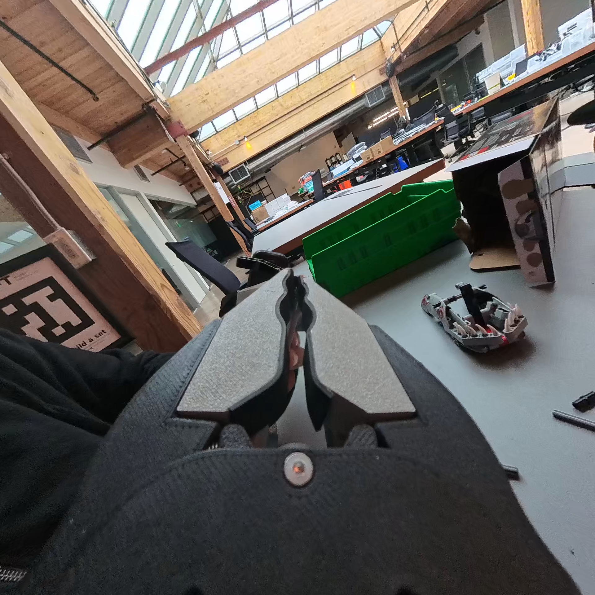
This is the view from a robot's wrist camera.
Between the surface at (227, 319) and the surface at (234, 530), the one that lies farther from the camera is the surface at (227, 319).
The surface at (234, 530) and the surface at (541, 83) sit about 8.1 ft from each other.
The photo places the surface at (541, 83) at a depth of 5.0 ft.
